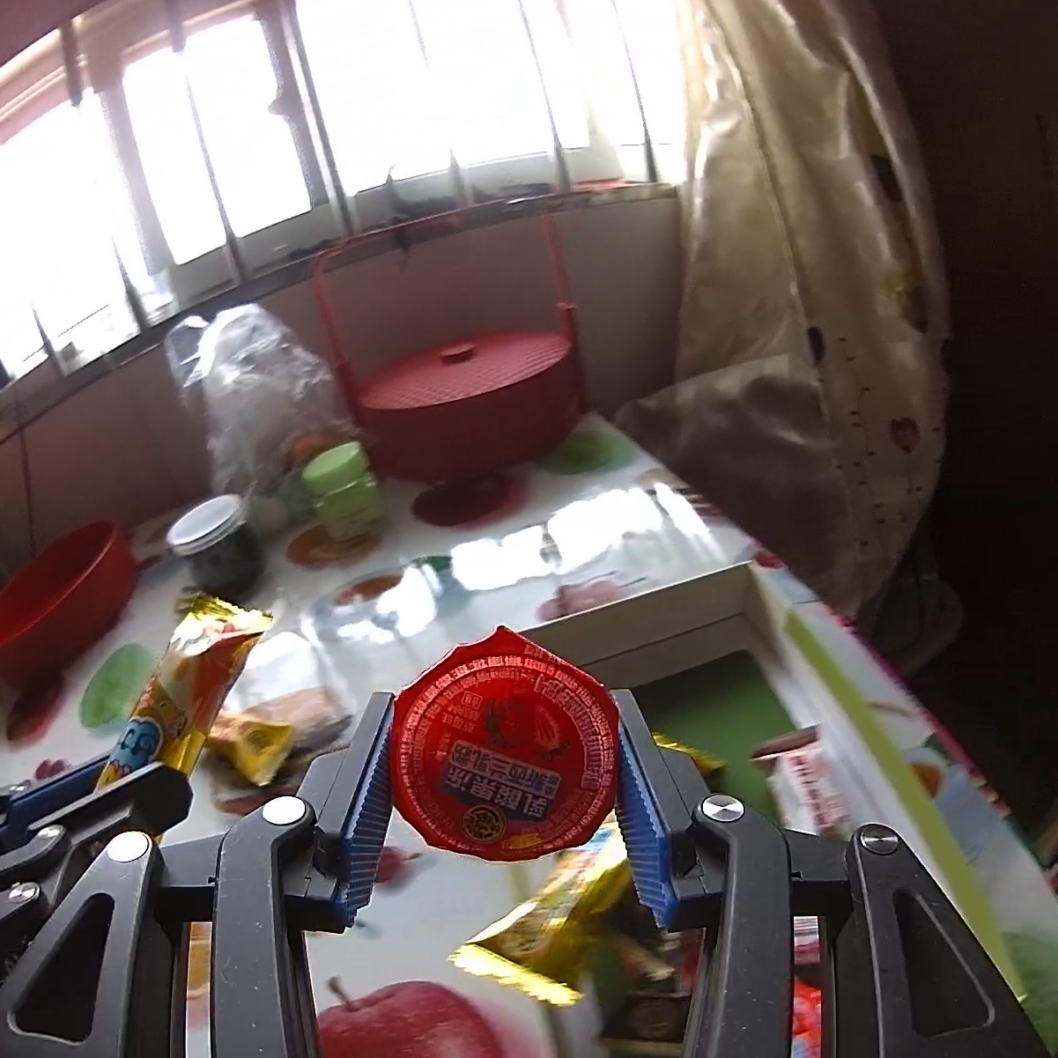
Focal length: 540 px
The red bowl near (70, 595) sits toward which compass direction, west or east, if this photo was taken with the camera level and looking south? east
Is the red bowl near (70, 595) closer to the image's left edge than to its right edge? yes
